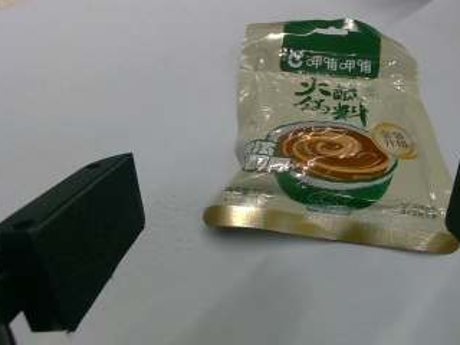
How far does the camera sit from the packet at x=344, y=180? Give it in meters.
It's 0.154 m away.
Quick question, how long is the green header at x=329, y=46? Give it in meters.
Somewhere around 0.071 m.
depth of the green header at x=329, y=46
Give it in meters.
0.230 m.
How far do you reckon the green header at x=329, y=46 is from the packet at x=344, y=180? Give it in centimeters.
~12.3 cm
